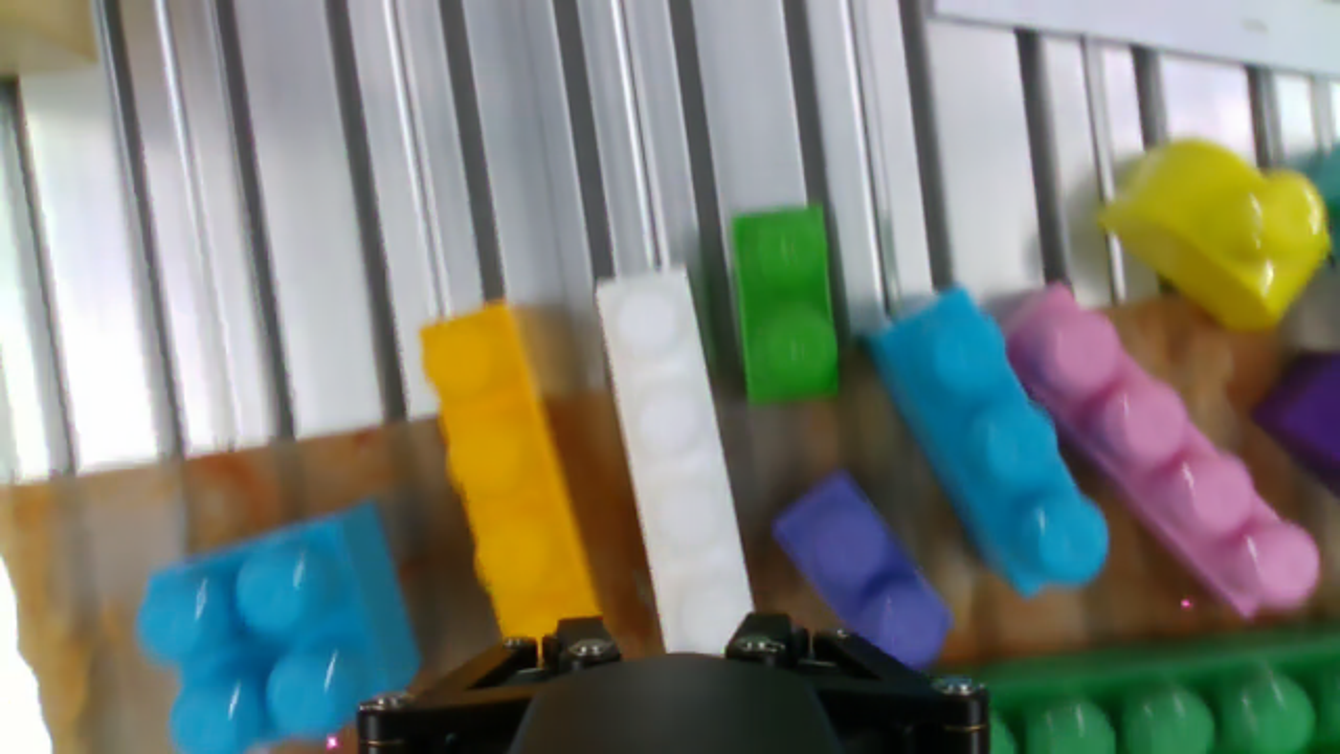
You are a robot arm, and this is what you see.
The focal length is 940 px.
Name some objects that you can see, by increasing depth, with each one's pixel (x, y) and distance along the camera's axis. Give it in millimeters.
blue toy brick: [945, 367]; 278 mm
blue toy brick: [283, 633]; 288 mm
yellow toy brick: [1240, 241]; 289 mm
green toy brick: [782, 269]; 300 mm
pink toy brick: [1200, 501]; 300 mm
green toy brick: [1267, 692]; 300 mm
blue toy brick: [832, 535]; 301 mm
yellow toy brick: [503, 459]; 302 mm
white toy brick: [662, 392]; 303 mm

